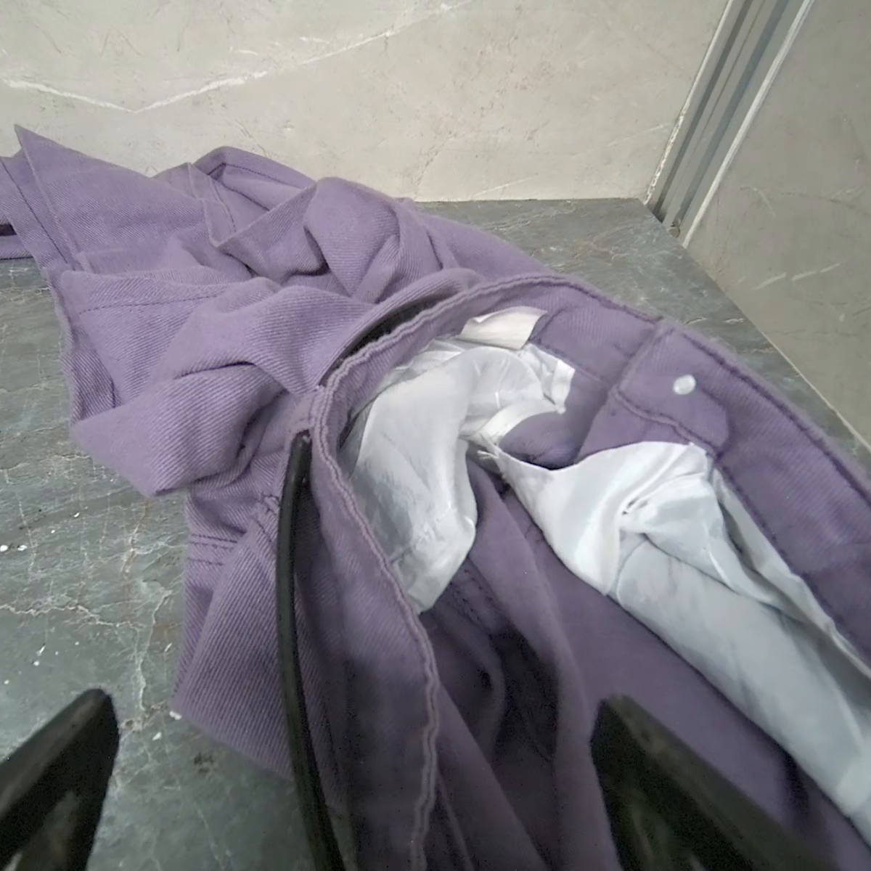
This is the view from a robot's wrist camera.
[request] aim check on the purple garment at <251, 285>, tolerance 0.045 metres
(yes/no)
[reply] no
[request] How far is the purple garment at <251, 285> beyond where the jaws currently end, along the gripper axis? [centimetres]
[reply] 14.9 centimetres
